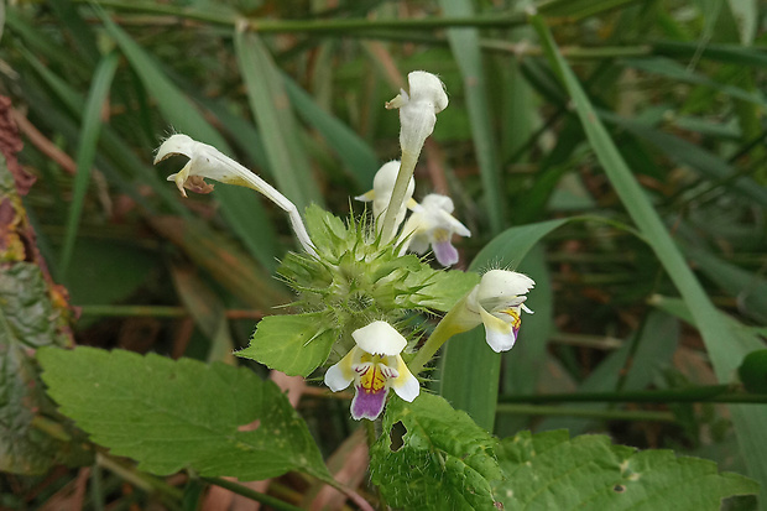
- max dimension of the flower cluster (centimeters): 5.9
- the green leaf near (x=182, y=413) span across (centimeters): 2.0
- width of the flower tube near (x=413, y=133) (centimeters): 0.8
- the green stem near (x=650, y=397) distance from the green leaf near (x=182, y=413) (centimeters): 9.0
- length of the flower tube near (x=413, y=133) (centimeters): 2.7
